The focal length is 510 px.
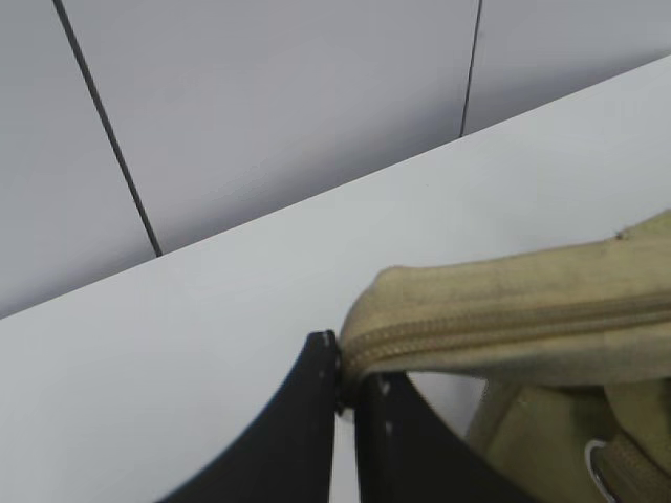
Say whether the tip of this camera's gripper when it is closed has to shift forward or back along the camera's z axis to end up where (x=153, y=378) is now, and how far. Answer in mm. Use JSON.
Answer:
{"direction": "forward", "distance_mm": 229}

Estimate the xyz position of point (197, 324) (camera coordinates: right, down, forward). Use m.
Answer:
(-0.104, 0.065, 0.380)

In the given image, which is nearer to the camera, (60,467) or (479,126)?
(60,467)

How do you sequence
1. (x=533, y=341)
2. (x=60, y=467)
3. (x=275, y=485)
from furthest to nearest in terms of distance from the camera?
(x=60, y=467)
(x=533, y=341)
(x=275, y=485)

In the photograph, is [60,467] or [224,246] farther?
[224,246]

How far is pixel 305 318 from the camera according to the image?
393 millimetres

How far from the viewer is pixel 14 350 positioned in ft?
1.202

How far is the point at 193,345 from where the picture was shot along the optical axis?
0.368 m

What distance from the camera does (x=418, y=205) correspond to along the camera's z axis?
1.620 feet

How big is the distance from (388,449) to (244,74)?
1.380ft

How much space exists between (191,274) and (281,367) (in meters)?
0.115

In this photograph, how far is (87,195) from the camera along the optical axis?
44.2 centimetres

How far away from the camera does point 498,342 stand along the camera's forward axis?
10.9cm

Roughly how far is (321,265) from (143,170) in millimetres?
179

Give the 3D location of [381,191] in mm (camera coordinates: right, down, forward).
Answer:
(42, -45, 510)

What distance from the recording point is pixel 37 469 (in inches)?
12.14

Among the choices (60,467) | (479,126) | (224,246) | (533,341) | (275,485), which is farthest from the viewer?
(479,126)

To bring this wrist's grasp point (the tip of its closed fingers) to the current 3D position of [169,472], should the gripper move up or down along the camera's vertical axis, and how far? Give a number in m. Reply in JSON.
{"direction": "down", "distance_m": 0.107}

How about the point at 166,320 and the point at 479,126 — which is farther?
the point at 479,126

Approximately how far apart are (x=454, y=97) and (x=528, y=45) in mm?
107

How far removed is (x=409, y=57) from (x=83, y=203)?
341mm

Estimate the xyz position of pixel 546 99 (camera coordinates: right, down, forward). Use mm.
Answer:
(274, -181, 683)

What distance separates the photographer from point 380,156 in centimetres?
59.4

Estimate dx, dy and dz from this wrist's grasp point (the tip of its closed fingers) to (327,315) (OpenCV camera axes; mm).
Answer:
(-11, 29, 276)

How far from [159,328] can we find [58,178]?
0.155 meters

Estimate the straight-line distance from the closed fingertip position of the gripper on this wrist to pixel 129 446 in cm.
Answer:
25.5

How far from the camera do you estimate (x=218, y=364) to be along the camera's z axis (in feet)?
1.169
